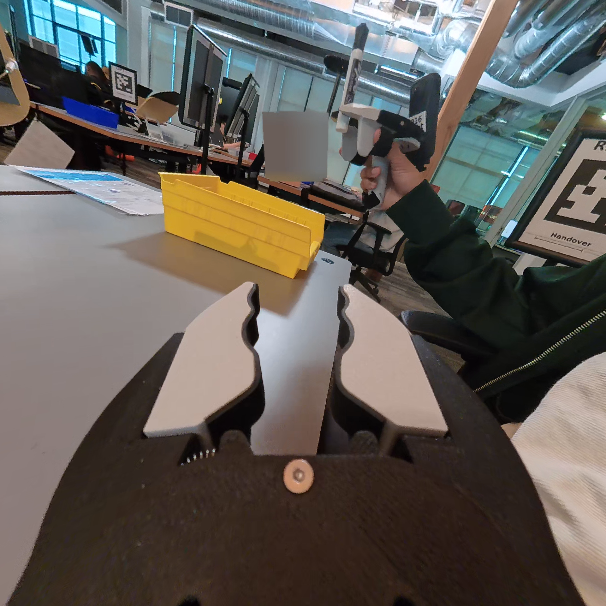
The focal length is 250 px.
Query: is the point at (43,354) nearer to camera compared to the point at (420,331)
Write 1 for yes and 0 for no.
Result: 1
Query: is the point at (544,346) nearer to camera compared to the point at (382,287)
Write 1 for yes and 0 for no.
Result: 1
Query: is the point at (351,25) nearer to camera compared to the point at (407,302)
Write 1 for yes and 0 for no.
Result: 0
